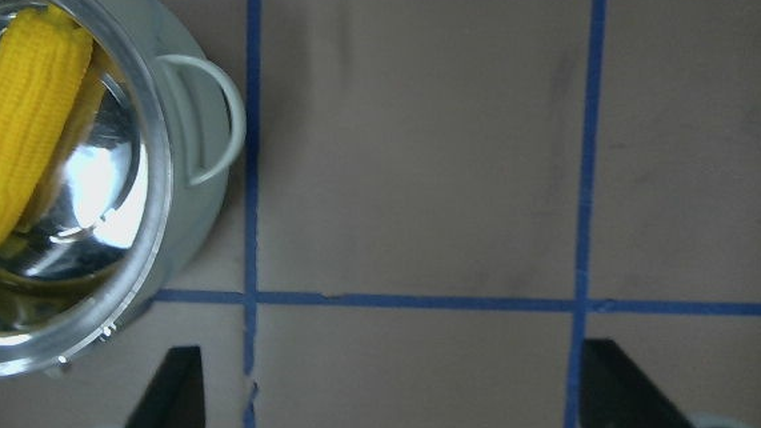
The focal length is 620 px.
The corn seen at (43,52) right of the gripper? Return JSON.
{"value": false}
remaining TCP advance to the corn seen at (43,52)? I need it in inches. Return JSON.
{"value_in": 8.4}
